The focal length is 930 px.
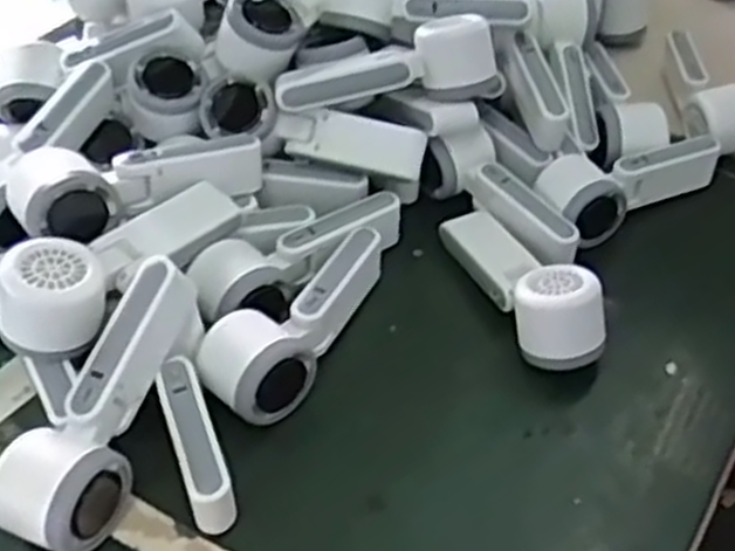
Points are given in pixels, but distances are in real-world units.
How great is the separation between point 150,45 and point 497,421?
0.386 metres

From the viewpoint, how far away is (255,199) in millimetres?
709

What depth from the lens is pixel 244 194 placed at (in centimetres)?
70.0

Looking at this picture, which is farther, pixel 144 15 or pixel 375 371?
pixel 144 15

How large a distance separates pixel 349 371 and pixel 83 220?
199 millimetres

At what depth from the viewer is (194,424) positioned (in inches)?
21.76

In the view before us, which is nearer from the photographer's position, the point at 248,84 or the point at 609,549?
the point at 609,549

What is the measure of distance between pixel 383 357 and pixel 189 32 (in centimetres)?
29.9

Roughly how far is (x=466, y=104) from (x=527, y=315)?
191 millimetres

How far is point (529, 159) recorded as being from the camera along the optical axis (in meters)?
0.734

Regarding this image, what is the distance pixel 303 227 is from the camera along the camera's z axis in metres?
0.669

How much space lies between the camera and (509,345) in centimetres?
63.5

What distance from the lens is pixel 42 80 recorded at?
75.2cm

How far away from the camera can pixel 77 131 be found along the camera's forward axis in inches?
27.68

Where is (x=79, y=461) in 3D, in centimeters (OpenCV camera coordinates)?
(-15.5, 10.1, 52.7)

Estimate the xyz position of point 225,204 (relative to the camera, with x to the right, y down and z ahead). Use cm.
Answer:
(-9.8, -5.0, 66.1)

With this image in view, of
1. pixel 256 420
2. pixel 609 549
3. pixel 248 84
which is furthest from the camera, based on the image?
pixel 248 84

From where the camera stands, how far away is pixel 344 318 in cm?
64.8

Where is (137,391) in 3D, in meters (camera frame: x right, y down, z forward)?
(-0.134, 0.068, 0.565)

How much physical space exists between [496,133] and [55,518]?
16.89 inches

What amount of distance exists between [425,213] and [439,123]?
0.077m

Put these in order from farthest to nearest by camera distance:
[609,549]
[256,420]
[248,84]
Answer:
[248,84]
[256,420]
[609,549]
